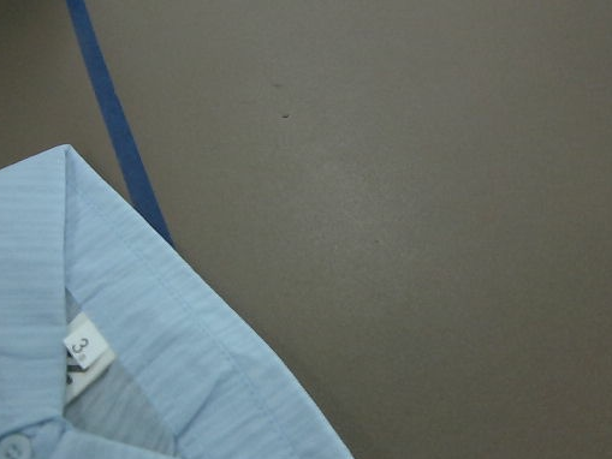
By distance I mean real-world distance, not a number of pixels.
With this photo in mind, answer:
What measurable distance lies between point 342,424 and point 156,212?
0.116 meters

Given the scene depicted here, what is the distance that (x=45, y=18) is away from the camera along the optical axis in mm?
306

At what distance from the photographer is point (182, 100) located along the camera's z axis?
0.878 feet

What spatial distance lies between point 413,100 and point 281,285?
4.40 inches

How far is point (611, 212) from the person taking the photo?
223mm

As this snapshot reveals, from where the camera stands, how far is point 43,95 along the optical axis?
27.4 cm

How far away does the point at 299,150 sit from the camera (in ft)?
0.813

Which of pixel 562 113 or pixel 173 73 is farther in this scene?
pixel 173 73

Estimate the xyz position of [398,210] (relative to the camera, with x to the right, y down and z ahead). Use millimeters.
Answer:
(38, -8, 228)

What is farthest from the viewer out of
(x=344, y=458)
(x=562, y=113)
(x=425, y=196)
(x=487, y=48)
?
(x=487, y=48)

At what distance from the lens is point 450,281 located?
0.209 metres

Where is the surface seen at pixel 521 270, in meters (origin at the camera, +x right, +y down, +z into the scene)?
(0.080, 0.015, 0.211)

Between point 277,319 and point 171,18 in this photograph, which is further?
point 171,18

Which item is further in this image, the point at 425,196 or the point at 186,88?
the point at 186,88

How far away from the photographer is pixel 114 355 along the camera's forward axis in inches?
7.74

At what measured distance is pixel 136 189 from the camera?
24.1 cm

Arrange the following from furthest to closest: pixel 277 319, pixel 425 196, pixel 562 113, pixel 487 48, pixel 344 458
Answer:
pixel 487 48 > pixel 562 113 > pixel 425 196 > pixel 277 319 > pixel 344 458

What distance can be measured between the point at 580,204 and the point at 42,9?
0.298 m

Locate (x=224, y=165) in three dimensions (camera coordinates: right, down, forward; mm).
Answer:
(-36, -29, 246)

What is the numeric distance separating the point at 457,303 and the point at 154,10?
0.228 metres

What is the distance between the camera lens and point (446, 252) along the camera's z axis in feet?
0.710

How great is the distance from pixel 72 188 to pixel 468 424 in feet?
0.601

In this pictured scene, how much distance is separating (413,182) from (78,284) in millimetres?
142
